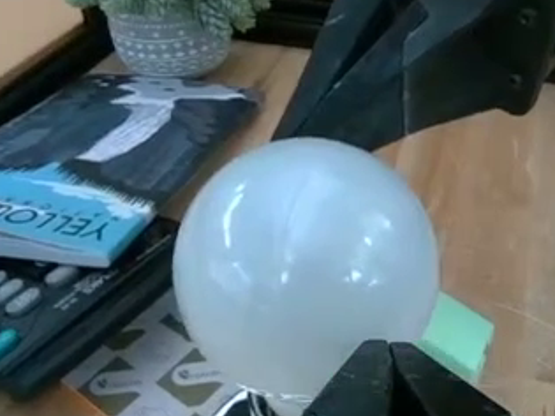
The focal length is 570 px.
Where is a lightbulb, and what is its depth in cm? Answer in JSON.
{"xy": [305, 247], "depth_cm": 11.5}
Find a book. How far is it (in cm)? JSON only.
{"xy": [51, 189], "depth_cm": 30.7}
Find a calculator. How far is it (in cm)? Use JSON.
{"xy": [13, 316], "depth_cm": 24.8}
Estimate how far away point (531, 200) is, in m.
0.353
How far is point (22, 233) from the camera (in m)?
0.268
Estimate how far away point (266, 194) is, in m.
0.120
